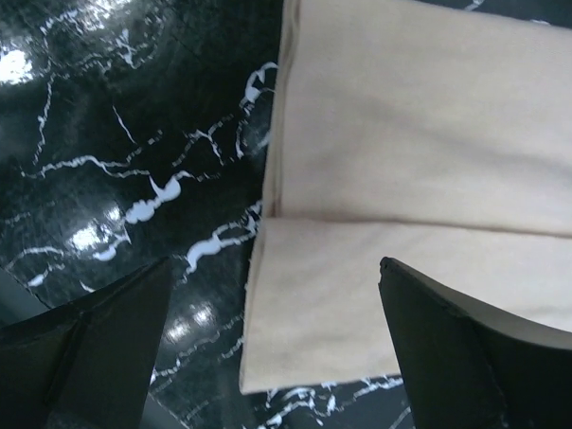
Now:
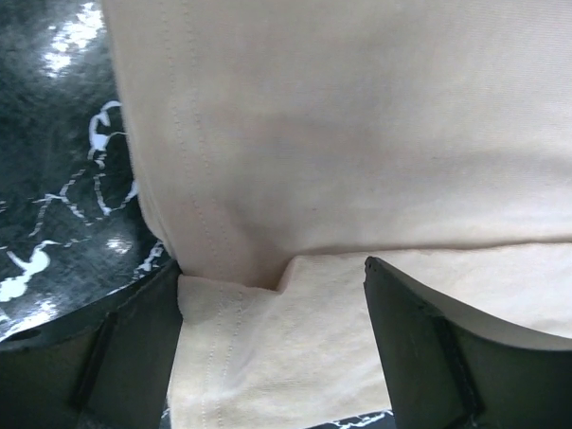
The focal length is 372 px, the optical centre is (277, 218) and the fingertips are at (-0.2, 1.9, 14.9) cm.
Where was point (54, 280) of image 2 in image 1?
[178, 209]
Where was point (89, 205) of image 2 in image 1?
[228, 146]
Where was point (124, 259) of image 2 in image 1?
[240, 199]
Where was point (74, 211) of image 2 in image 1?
[214, 150]
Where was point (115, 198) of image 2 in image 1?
[249, 144]
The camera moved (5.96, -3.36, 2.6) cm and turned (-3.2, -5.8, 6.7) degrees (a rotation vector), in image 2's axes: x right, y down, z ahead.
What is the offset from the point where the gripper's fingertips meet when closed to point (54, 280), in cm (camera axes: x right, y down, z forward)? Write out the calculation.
In image 1: (178, 209)
Lens distortion: small
Corrected for the turn = (178, 209) rotated by (3.2, 5.8, -6.7) degrees = (216, 198)
Parallax in x = 216 - 54 = 162 px
Pixels from centre = 216 - 277 = -61 px
Depth = (focal length · move right - pixels from centre · move ahead) / parallax = (372 · 5.96 - (-61) · 2.6) / 162 = (2217.12 - (-158.6)) / 162 = 2375.72 / 162 = 14.7 cm
Right of the camera = (x - centre x) · depth / focal length = (54 - 277) · 14.7 / 372 = -8.8 cm
Down from the camera = (y - centre y) · depth / focal length = (280 - 218) · 14.7 / 372 = 2.4 cm
Offset = (right, down, depth) - fingertips = (-8.8, 2.4, 14.7) - (-0.2, 1.9, 14.9) = (-8.6, 0.5, -0.2) cm
Would closing now pinch that exact spot? no
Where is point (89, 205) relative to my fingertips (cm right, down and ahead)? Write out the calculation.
In image 1: (228, 146)
Lens distortion: small
Corrected for the turn = (228, 146) rotated by (3.2, 5.8, -6.7) degrees = (256, 129)
Parallax in x = 256 - 89 = 167 px
Pixels from centre = 256 - 277 = -21 px
Depth = (focal length · move right - pixels from centre · move ahead) / parallax = (372 · 5.96 - (-21) · 2.6) / 167 = (2217.12 - (-54.6)) / 167 = 2271.72 / 167 = 13.6 cm
Right of the camera = (x - centre x) · depth / focal length = (89 - 277) · 13.6 / 372 = -6.9 cm
Down from the camera = (y - centre y) · depth / focal length = (205 - 218) · 13.6 / 372 = -0.5 cm
Offset = (right, down, depth) - fingertips = (-6.9, -0.5, 13.6) - (-0.2, 1.9, 14.9) = (-6.7, -2.4, -1.3) cm
Would closing now pinch that exact spot? no
